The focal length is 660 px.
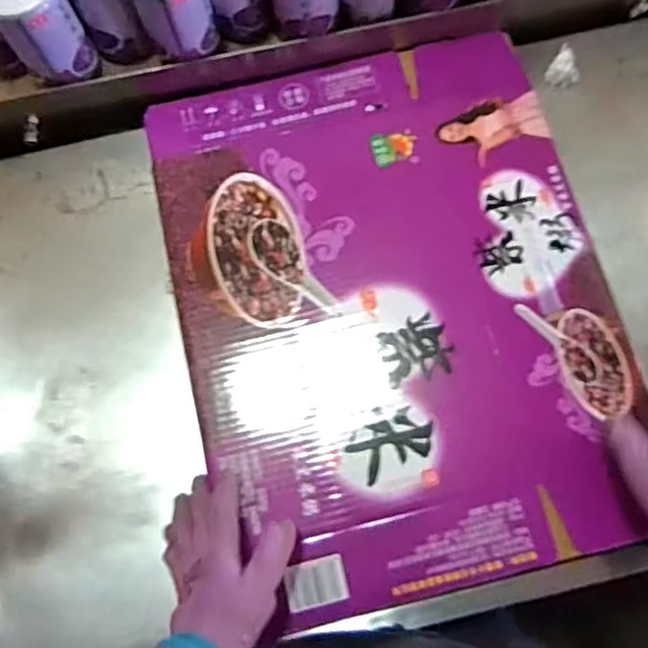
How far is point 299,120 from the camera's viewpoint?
2.112ft

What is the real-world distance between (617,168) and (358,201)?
0.278 metres

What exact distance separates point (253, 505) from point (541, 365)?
269 millimetres

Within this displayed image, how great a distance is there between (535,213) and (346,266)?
0.183m

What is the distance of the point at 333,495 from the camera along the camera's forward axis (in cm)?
54.6

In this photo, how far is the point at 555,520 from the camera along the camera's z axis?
529 mm

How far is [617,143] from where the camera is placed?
0.667 meters

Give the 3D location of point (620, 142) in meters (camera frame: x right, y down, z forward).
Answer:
(0.306, -0.187, 0.666)

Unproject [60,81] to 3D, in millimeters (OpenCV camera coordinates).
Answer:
(-245, -226, 614)

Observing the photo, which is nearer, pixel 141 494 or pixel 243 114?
pixel 141 494

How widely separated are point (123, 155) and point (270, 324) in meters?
0.232

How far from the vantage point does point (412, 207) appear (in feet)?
2.008

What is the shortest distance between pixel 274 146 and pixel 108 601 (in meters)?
0.425

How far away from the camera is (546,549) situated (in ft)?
1.718

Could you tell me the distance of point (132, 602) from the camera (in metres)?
0.561

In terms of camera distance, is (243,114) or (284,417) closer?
(284,417)

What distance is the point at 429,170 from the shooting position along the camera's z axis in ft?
2.033

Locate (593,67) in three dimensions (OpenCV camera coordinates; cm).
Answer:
(28.3, -26.9, 67.6)

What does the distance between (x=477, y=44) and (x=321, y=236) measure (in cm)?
25.8

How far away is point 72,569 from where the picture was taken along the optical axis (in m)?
0.556

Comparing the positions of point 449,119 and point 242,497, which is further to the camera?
point 449,119
